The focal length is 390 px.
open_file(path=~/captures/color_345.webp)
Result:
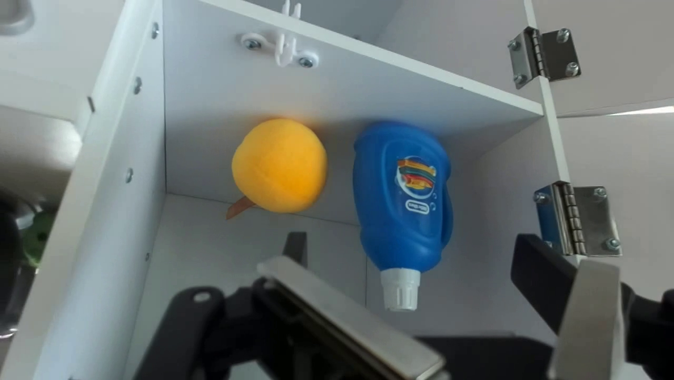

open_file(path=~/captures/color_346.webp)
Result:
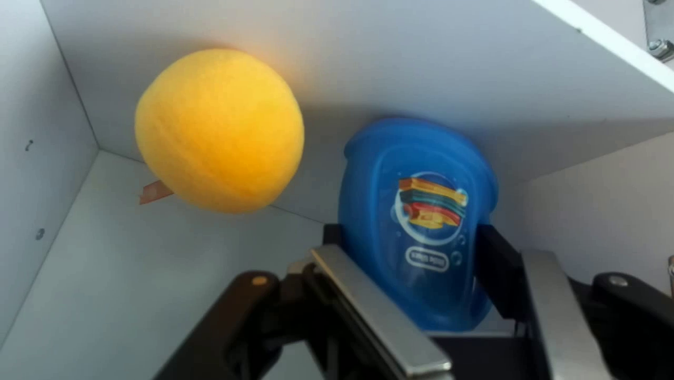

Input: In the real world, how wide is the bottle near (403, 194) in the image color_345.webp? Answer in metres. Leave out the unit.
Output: 0.066
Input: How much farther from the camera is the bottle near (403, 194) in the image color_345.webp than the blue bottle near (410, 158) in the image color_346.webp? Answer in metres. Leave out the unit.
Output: 0.092
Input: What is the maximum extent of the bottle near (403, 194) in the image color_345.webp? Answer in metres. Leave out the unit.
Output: 0.124
